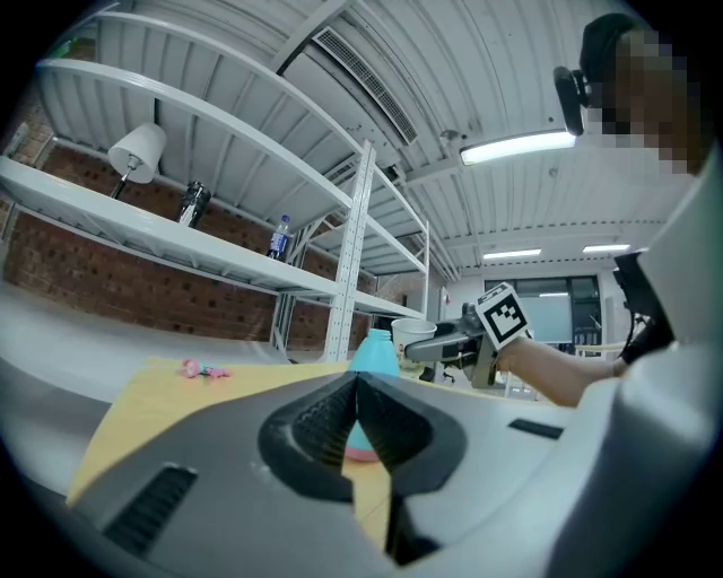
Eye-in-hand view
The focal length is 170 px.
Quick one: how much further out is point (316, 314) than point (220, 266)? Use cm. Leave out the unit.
76.8
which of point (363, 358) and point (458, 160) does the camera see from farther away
point (458, 160)
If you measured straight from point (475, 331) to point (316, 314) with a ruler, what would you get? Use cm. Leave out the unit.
130.8
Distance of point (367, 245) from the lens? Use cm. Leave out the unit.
121.7
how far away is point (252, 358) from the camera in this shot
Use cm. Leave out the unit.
66.8
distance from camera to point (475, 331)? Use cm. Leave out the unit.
21.1
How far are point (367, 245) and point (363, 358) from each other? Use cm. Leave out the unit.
111.6
